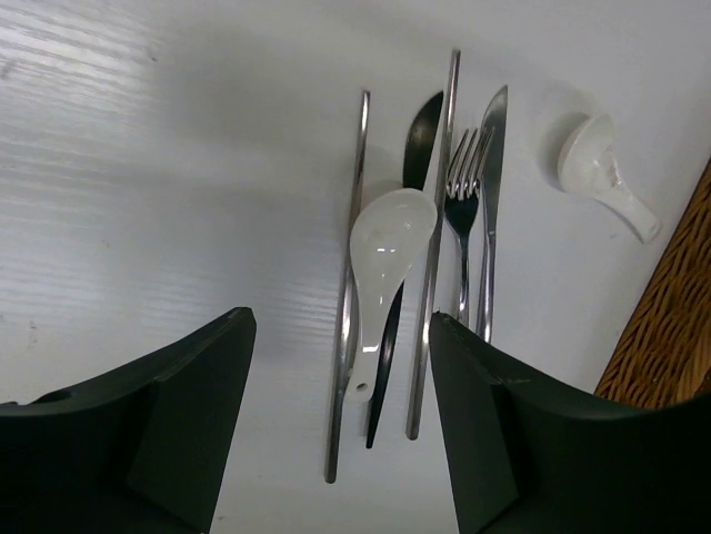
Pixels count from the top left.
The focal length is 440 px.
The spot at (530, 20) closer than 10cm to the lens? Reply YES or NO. NO
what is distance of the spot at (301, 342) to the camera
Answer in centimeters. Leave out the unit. 23.7
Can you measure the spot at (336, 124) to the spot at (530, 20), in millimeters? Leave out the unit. 113
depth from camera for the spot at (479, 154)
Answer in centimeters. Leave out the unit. 23.2
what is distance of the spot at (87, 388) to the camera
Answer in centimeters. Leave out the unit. 8.1
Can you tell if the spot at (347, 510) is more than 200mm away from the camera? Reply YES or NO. YES
